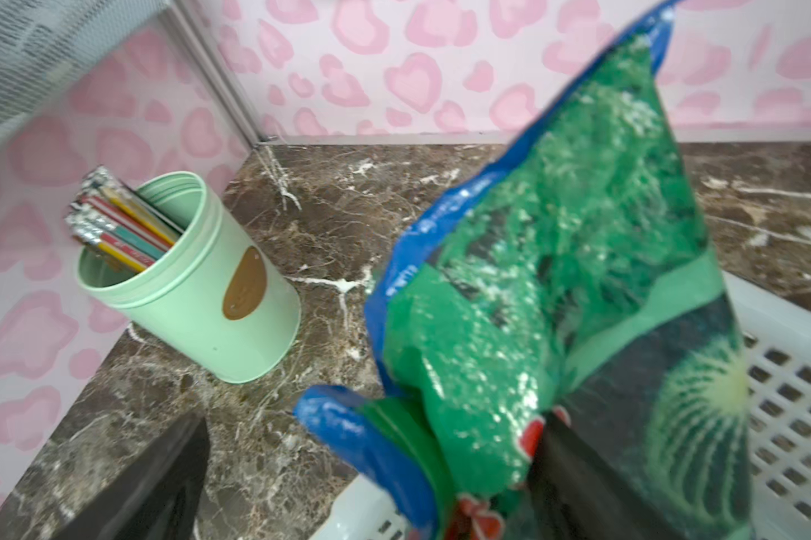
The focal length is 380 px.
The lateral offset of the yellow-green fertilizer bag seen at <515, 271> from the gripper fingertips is 3.4 centimetres to the right.
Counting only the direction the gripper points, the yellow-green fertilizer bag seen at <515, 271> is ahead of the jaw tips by 0.8 centimetres.
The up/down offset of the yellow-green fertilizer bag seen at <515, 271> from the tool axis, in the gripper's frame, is 4.1 centimetres up.
